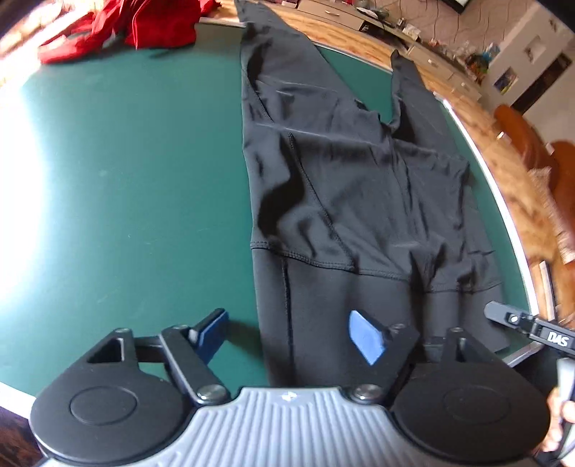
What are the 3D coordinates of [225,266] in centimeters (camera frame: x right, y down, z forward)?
(-4.4, 1.2, 17.7)

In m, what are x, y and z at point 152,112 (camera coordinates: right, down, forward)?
(-0.136, -0.134, 0.213)

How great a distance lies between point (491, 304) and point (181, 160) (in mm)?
341

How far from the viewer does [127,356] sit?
0.230ft

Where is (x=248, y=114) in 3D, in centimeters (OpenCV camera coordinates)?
(-4.2, -13.6, 24.3)

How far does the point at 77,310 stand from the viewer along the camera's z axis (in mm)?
129

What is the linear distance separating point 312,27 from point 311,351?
2.343 feet

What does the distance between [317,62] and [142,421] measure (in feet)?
1.481

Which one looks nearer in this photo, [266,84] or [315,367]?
[315,367]

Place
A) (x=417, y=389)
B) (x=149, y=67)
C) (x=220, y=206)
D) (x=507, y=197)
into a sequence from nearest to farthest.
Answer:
(x=417, y=389) → (x=220, y=206) → (x=149, y=67) → (x=507, y=197)

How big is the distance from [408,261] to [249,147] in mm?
172

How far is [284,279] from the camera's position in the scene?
6.91 inches

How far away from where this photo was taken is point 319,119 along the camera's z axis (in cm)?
27.7

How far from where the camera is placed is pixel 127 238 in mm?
161

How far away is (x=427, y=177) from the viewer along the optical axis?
0.995 ft

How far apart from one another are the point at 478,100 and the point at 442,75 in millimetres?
631

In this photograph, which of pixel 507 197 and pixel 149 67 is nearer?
pixel 149 67

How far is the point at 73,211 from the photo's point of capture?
0.153 m

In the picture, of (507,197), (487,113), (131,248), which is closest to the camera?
(131,248)

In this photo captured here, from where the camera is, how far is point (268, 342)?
0.520ft

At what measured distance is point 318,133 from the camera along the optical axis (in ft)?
0.865

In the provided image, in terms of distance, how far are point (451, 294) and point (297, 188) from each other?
0.588ft

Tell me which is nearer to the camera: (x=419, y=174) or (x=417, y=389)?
(x=417, y=389)
